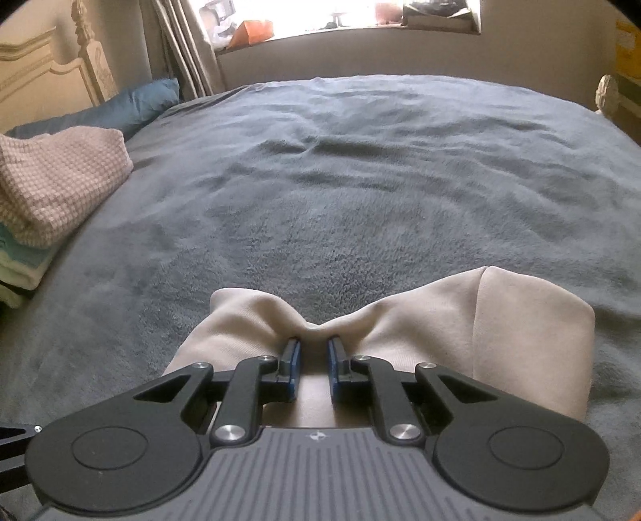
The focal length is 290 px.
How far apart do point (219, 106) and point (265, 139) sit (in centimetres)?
42.8

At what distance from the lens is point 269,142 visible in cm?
40.6

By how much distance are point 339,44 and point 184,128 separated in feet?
3.458

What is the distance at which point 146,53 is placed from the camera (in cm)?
109.9

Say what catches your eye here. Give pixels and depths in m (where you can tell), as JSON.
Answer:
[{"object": "grey-blue fleece blanket", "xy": [360, 180], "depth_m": 0.300}, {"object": "pink-and-white checked cloth", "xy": [59, 180]}, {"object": "blue pillow", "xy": [133, 100], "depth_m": 0.777}]

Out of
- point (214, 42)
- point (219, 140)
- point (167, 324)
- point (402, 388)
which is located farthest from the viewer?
point (214, 42)

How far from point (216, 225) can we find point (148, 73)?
5.312ft

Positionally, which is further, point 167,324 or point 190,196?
point 190,196

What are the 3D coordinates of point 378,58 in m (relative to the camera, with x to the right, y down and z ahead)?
(0.291, -1.051, 1.152)

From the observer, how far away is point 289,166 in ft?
1.141

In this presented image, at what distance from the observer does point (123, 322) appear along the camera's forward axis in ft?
0.728

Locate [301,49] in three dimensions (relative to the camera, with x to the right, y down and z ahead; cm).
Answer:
(-8.9, -116.8, 122.6)

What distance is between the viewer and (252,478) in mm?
45

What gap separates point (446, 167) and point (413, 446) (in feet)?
1.029

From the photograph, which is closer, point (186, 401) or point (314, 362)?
point (186, 401)

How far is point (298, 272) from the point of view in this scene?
227mm

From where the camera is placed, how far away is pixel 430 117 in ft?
1.336

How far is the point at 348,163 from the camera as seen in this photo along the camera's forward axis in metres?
0.330
